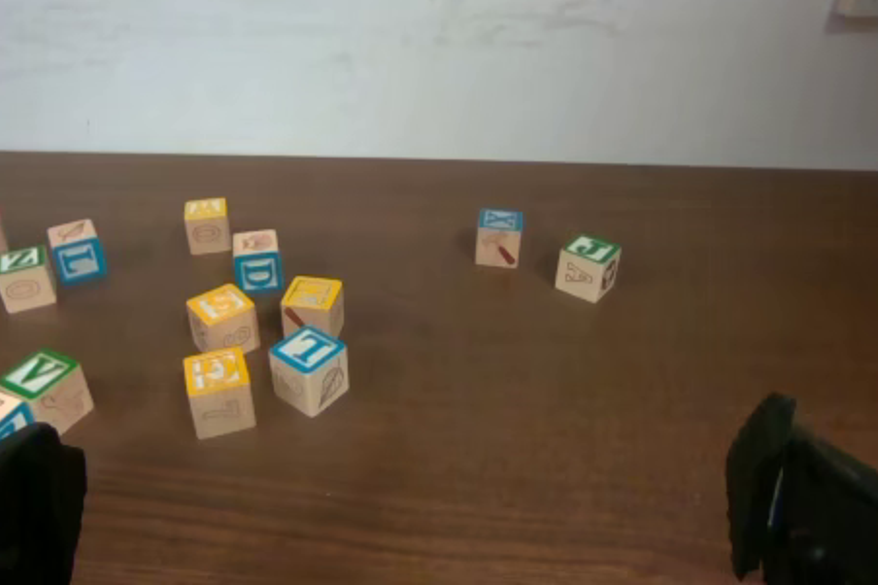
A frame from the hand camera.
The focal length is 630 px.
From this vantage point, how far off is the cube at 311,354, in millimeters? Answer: 327 mm
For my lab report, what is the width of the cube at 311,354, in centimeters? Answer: 4.4 cm
